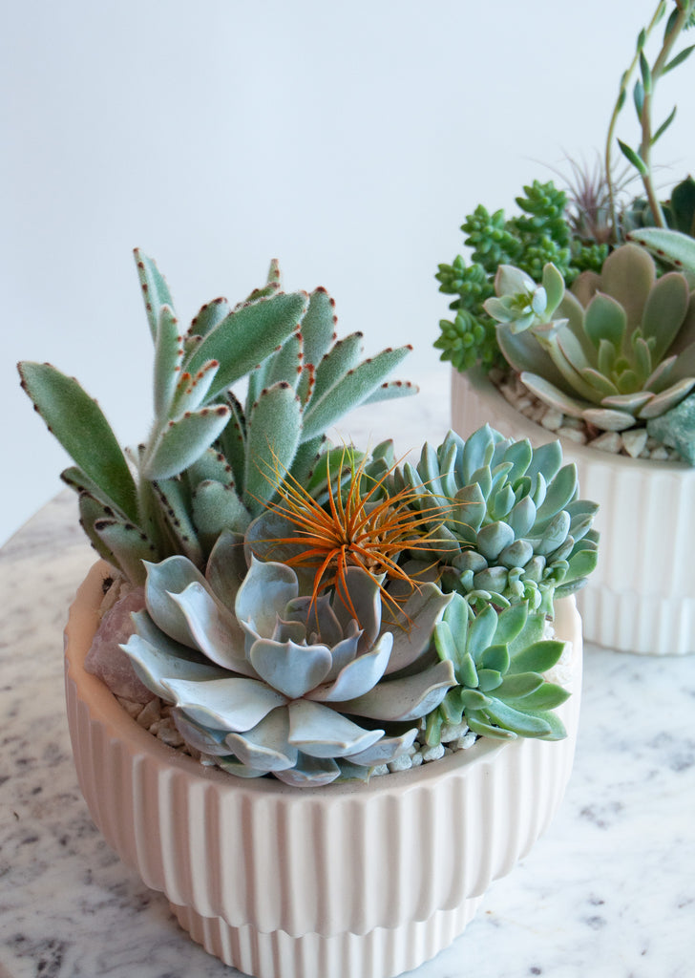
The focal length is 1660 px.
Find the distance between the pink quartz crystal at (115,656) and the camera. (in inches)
24.4in.

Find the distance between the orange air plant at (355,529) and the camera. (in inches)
24.0in.

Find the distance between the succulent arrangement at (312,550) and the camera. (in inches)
24.2in.

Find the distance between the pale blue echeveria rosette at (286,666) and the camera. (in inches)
22.3in.

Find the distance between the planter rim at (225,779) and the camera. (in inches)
22.8in.

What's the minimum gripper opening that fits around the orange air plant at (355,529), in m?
0.064m.

